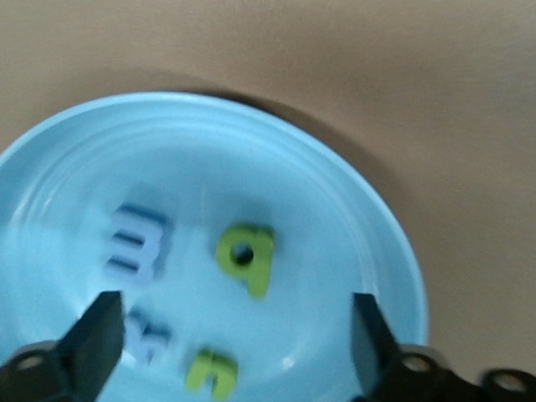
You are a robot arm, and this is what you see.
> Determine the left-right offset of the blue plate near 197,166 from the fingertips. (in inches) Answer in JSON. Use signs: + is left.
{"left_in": 0.7}
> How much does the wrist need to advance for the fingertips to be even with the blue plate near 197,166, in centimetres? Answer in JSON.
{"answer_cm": 3.1}
